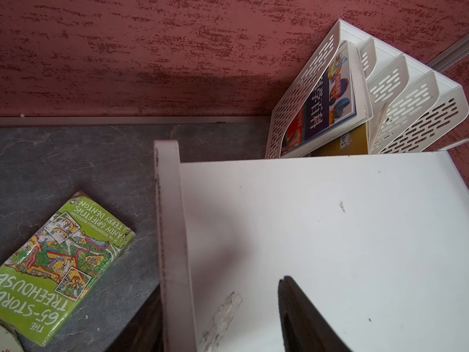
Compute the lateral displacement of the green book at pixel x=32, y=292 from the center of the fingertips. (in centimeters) Left 31.2 cm.
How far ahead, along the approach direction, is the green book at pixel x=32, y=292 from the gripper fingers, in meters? Approximately 0.141 m.
